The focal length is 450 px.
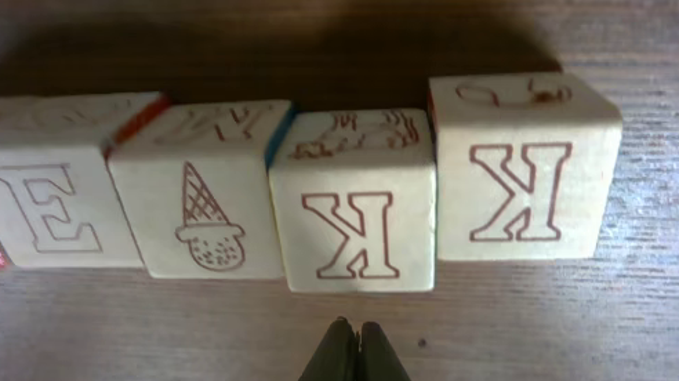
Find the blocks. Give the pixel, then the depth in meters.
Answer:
(290, 210), 0.084 meters

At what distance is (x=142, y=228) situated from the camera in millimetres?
90

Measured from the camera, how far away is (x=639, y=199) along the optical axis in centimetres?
10.9

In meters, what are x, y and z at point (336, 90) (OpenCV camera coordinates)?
(-0.001, -0.023, 0.103)

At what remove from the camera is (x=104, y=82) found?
108mm

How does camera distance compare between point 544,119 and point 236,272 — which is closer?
point 544,119

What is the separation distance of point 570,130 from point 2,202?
107 millimetres

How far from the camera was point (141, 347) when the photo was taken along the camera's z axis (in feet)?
0.510

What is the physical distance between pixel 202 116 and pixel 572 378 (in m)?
0.138

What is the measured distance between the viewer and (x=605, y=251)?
0.386ft

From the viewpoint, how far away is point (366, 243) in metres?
0.086

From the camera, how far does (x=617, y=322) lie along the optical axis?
129 millimetres

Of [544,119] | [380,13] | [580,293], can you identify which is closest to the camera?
[544,119]

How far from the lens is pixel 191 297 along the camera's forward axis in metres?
0.141

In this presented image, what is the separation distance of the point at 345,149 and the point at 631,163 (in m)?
0.072

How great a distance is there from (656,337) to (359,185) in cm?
11.4

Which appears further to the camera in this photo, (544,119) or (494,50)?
(494,50)

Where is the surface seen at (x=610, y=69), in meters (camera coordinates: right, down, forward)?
(0.059, -0.026, 0.094)
